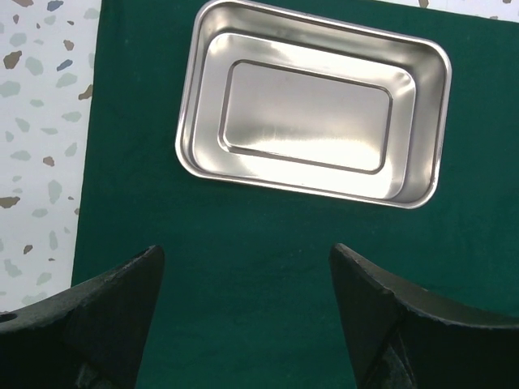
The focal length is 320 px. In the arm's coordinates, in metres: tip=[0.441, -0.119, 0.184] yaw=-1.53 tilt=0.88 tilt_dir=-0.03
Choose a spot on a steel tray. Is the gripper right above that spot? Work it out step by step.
Steel tray: at (302, 103)
Where the gripper would land: (238, 227)
Offset right in the image ≈ 0.064 m
Offset up in the image ≈ 0.127 m
Image right, in the arm's axes = (cos(yaw), sin(yaw)) = (cos(-1.53), sin(-1.53)) = (0.041, -0.999)
Image up, in the arm's axes = (-sin(yaw), cos(yaw)) = (0.999, 0.041)
Move = offset right · image right + offset up · image up = 0.064 · (0.041, -0.999) + 0.127 · (0.999, 0.041) = (0.129, -0.059) m
Target = tip + move = (0.441, -0.119) + (0.129, -0.059) = (0.570, -0.178) m
Length of the move = √(0.129² + (-0.059)²) = 0.142 m
Lined up (within 0.02 m)? 0.142 ≥ 0.02, so no
